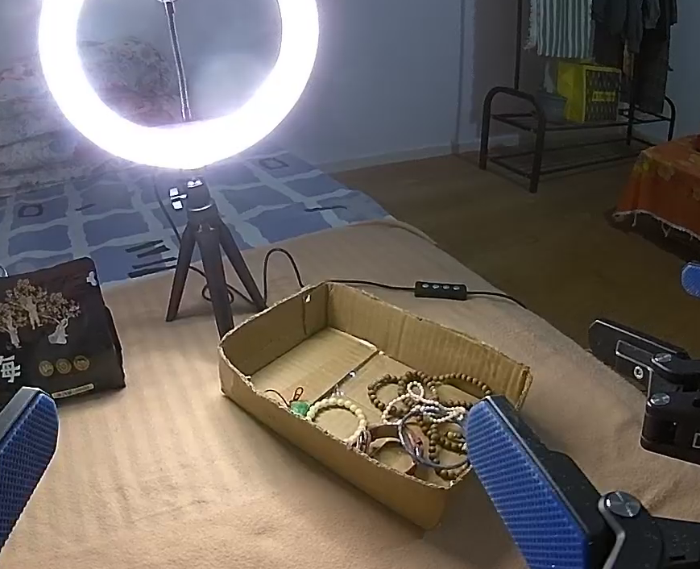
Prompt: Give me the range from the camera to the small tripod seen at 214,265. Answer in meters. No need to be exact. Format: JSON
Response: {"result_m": 0.50}

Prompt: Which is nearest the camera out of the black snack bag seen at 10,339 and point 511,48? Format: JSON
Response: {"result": "black snack bag seen at 10,339"}

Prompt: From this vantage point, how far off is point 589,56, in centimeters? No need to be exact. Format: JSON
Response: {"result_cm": 198}

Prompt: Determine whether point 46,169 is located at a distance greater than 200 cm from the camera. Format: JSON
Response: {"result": false}

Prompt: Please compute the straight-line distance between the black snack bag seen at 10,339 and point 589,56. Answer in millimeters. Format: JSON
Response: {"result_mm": 2442}

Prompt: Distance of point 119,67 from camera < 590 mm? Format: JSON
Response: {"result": false}

